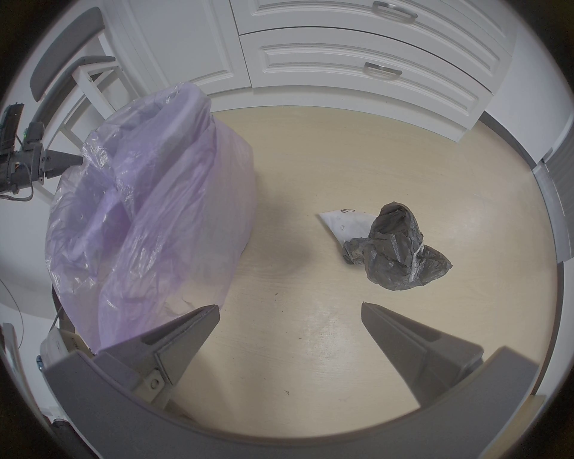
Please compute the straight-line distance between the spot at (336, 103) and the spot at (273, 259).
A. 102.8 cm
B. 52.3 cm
B. 52.3 cm
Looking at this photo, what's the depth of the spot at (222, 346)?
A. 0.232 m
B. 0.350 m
A. 0.232 m
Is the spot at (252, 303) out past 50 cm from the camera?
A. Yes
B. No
B. No
